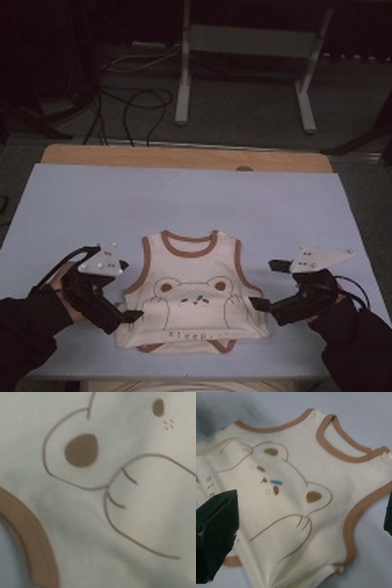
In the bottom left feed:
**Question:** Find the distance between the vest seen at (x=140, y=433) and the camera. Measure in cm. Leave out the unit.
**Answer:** 20.3

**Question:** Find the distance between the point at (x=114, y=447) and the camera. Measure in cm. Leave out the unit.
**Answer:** 20.7

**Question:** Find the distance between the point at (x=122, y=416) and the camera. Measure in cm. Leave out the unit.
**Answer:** 21.6

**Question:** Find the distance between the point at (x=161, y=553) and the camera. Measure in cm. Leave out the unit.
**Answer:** 17.7

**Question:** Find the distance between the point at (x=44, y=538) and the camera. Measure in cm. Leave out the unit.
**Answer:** 18.1

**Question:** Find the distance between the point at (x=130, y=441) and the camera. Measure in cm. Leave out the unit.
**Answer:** 20.4

